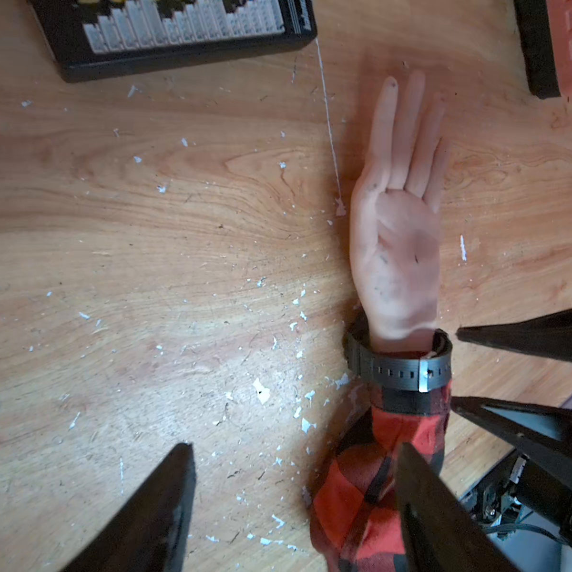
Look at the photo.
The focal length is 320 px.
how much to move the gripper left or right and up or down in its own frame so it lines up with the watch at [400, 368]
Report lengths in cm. 7.7 cm right, 7.1 cm down
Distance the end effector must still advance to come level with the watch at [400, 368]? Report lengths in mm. 115 mm
